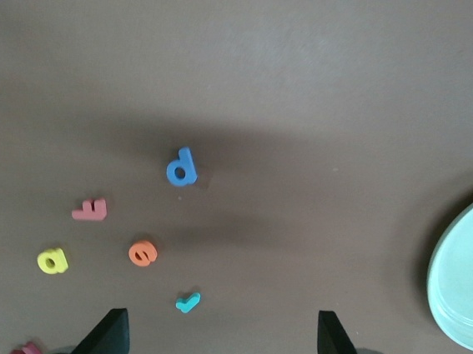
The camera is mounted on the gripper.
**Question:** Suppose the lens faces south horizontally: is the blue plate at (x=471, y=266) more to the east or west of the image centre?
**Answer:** West.

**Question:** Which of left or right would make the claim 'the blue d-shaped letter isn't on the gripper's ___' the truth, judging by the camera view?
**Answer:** Right.

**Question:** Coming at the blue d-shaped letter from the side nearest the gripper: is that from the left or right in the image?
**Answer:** Right.

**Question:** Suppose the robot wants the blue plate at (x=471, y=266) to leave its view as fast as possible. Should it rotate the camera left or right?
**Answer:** Left.

